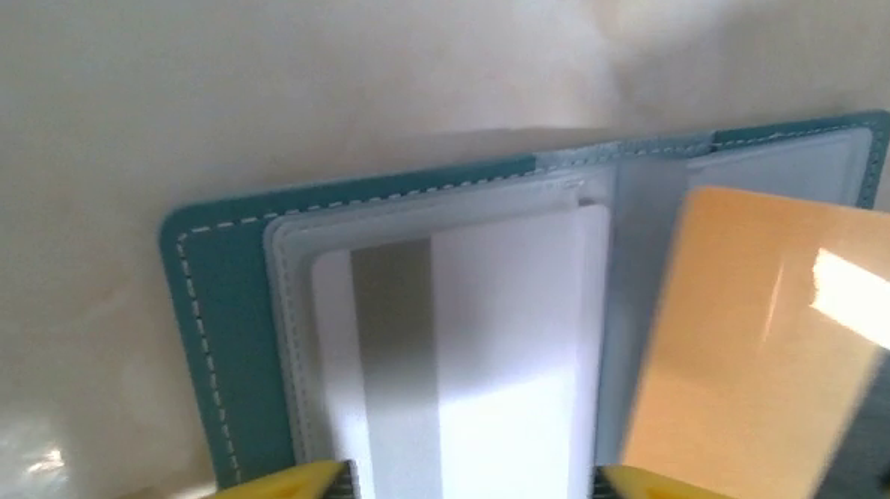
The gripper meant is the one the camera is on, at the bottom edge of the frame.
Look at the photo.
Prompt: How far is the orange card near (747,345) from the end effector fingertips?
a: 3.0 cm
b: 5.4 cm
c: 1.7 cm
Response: b: 5.4 cm

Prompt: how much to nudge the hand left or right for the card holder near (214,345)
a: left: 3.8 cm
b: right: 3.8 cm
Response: a: left: 3.8 cm

